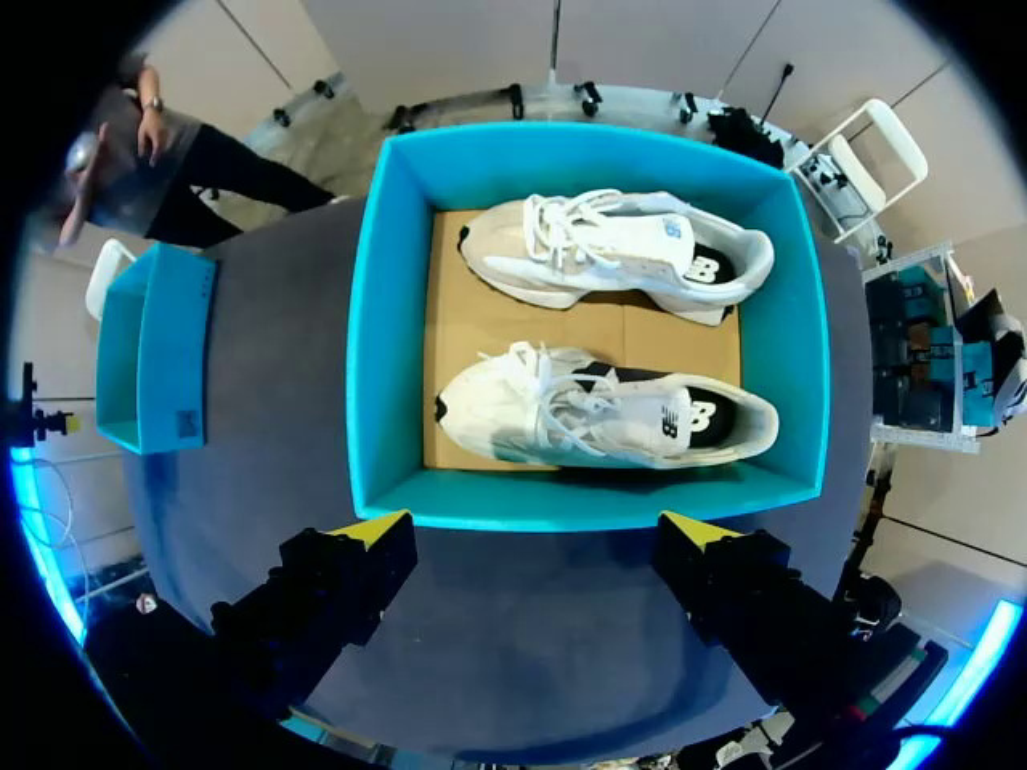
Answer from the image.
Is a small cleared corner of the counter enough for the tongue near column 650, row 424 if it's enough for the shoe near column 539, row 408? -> Yes
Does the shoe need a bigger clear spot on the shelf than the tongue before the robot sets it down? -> Yes
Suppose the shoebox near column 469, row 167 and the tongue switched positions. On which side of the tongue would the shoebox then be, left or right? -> Right
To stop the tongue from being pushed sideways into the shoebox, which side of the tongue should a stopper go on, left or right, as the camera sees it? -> Left
